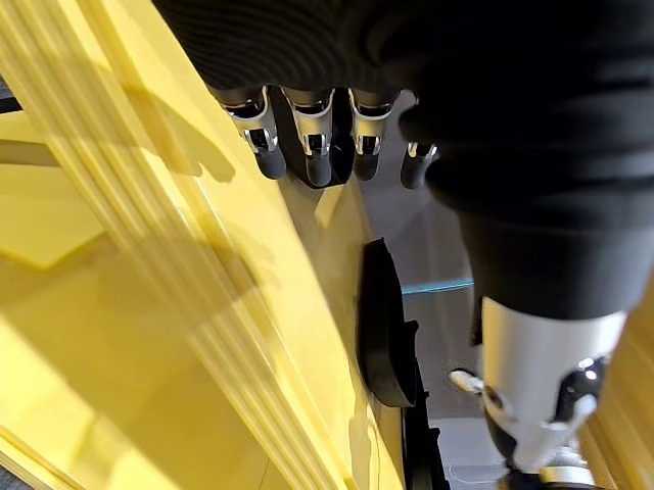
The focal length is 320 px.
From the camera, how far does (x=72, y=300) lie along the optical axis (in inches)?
16.10

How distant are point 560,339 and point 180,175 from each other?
0.486 ft

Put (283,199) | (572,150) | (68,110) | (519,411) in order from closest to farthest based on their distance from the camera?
(572,150) → (519,411) → (68,110) → (283,199)

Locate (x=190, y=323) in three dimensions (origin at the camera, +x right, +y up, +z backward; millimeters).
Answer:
(-79, -33, -176)

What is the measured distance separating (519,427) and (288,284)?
0.176 metres

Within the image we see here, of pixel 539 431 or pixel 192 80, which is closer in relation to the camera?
pixel 539 431

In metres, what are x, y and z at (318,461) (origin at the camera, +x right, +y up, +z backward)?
(-0.012, -0.150, -0.241)

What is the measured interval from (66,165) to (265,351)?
12.9 centimetres

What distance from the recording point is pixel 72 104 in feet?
0.399

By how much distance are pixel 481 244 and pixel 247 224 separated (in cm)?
15.0

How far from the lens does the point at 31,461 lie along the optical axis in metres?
0.336

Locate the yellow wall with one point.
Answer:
(122, 307)

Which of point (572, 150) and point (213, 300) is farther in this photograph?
point (213, 300)

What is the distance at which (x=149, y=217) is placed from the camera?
144 mm

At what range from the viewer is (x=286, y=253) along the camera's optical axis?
0.785 ft

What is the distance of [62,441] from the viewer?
0.369 m

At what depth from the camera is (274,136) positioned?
147mm

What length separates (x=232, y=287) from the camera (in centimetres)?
16.7
